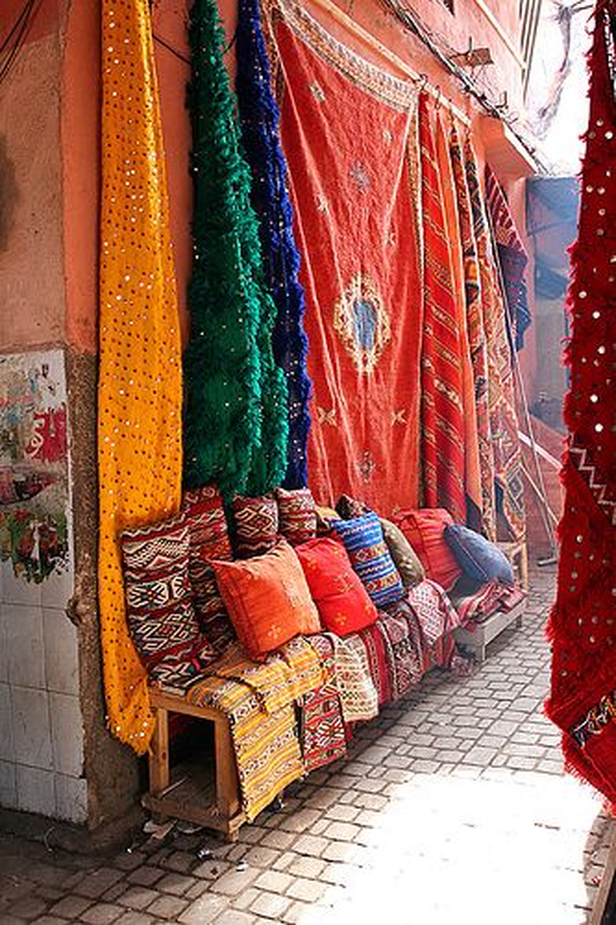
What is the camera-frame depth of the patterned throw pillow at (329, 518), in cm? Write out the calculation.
Opposite edges: (326, 506), (326, 536)
Physical size across the view ≈ 13.9 cm
Apparent size = 536 − 506 = 30 px
Focal length ≈ 870 px
Distance = focal length × physical size / apparent size = 870 × 13.9 / 30 = 403.1 cm
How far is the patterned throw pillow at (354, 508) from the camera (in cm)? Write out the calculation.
Opposite edges: (336, 510), (369, 511)
Physical size across the view ≈ 16.1 cm
Apparent size = √((369 − 336)² + (511 − 510)²) = 33 px
Distance = focal length × physical size / apparent size = 870 × 16.1 / 33 = 424.5 cm
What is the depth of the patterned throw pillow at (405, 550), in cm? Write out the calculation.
Opposite edges: (383, 518), (413, 588)
Physical size across the view ≈ 36.9 cm
Apparent size = √((413 − 383)² + (588 − 518)²) = 76 px
Distance = focal length × physical size / apparent size = 870 × 36.9 / 76 = 422.4 cm
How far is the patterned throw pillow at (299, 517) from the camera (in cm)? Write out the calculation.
Opposite edges: (295, 489), (295, 546)
Physical size across the view ≈ 23.9 cm
Apparent size = 546 − 489 = 57 px
Distance = focal length × physical size / apparent size = 870 × 23.9 / 57 = 364.8 cm
